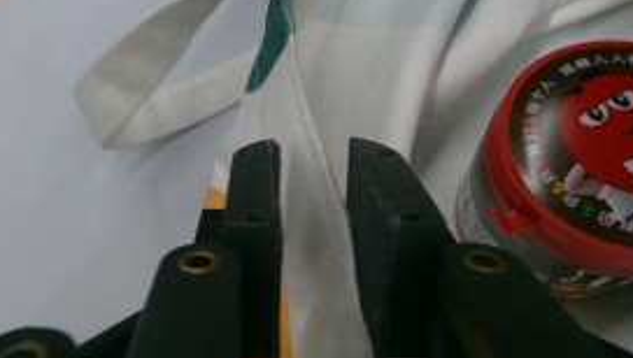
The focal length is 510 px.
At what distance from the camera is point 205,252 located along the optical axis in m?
0.073

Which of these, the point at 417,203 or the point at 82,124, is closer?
the point at 417,203

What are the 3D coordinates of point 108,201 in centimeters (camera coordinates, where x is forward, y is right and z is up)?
(22.8, -9.8, -1.0)

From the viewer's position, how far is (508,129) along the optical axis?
146 mm

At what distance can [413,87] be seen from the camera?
184mm

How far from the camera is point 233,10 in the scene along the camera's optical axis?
0.263 meters

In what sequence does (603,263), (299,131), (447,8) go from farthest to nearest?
(447,8)
(603,263)
(299,131)

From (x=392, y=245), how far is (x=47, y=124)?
227mm

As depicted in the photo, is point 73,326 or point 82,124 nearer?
point 73,326

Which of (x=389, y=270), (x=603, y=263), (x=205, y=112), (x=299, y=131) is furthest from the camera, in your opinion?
(x=205, y=112)

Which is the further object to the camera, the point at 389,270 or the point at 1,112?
the point at 1,112

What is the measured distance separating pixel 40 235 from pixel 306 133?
0.591ft

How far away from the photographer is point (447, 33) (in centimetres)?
19.4

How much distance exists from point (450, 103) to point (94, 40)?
0.191m

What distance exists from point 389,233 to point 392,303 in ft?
0.037

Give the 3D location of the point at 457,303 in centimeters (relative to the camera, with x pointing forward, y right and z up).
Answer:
(7.0, 1.8, -1.6)

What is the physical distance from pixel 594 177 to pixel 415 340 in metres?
0.081

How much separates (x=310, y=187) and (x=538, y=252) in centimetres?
8.8

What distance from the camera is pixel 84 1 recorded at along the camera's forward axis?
0.276m

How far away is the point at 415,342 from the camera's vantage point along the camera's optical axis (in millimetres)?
85

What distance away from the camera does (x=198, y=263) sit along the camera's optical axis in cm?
7.2

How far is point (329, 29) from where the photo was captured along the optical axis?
21.9cm

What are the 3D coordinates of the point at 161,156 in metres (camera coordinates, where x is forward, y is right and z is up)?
(0.235, -0.074, 0.011)
